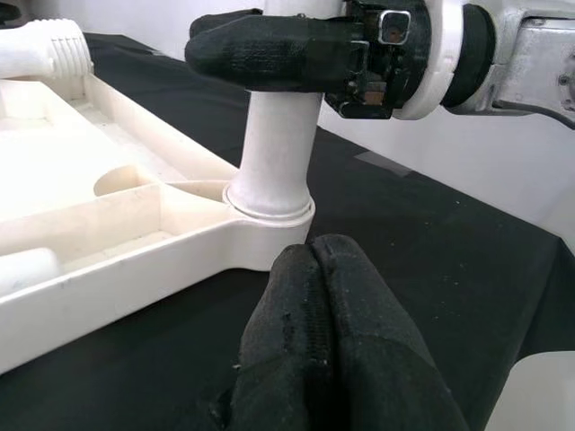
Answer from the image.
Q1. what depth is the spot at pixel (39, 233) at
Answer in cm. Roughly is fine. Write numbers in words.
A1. Nineteen centimetres.

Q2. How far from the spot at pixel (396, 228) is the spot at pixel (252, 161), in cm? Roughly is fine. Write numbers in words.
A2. Sixteen centimetres.

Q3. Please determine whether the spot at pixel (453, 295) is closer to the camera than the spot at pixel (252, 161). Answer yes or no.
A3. No.

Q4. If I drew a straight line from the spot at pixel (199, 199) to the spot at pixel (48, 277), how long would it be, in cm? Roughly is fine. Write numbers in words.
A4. Nine centimetres.

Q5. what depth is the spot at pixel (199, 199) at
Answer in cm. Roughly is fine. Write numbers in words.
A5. Twenty-two centimetres.

